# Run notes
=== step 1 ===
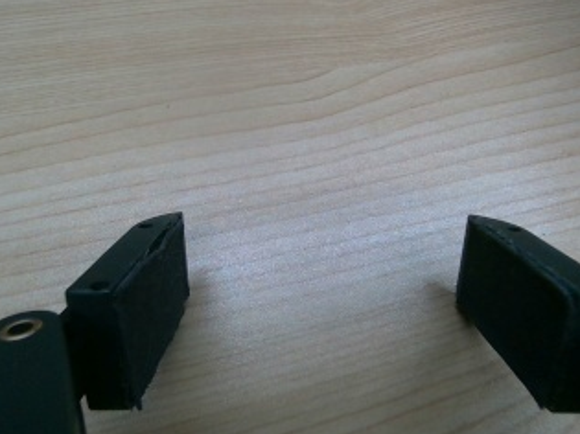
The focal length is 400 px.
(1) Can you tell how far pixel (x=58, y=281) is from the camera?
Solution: 10.8 centimeters
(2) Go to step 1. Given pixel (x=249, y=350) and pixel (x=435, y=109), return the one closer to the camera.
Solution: Pixel (x=249, y=350)
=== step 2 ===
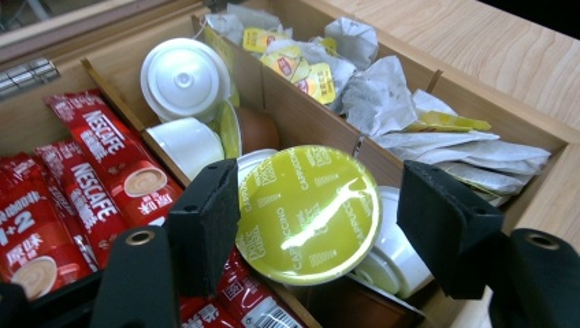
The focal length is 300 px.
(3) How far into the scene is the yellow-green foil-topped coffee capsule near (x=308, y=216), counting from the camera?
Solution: 10.0 centimeters
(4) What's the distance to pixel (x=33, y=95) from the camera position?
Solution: 15.5 centimeters
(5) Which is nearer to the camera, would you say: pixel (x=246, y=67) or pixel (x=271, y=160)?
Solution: Pixel (x=271, y=160)
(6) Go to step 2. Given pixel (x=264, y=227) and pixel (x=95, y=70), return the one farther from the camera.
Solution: Pixel (x=95, y=70)
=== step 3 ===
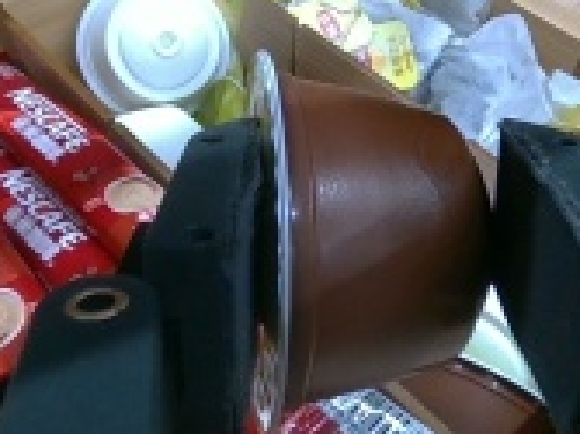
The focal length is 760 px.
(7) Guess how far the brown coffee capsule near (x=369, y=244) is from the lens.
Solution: 8.6 centimeters
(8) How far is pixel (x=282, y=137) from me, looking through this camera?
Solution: 8.8 centimeters
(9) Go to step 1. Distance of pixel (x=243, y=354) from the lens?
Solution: 10.0 centimeters
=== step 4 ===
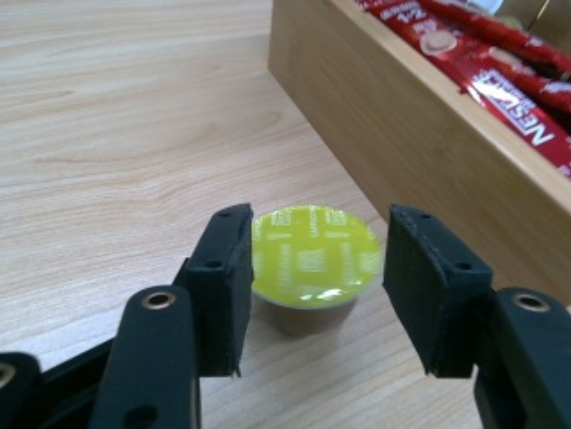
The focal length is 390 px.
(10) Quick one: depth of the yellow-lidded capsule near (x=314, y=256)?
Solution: 12.8 centimeters
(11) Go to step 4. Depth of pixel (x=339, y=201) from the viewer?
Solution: 21.1 centimeters
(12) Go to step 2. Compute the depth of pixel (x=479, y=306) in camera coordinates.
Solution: 9.2 centimeters
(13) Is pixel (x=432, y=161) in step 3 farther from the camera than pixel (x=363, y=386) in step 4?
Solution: Nope
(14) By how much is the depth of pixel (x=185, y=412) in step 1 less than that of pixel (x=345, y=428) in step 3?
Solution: 6.5 centimeters
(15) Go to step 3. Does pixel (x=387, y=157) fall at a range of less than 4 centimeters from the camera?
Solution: Nope
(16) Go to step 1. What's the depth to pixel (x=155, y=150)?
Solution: 13.1 centimeters
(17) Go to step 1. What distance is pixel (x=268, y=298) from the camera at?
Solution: 10.7 centimeters
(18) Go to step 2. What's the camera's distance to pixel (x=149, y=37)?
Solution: 17.8 centimeters
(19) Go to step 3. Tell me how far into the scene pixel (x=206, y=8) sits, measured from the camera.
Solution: 24.7 centimeters
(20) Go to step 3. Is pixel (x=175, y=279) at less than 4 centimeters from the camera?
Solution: Nope
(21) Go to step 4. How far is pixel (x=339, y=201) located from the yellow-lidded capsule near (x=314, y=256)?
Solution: 8.8 centimeters
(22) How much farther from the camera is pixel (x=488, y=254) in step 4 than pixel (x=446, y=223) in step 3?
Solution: 5.6 centimeters
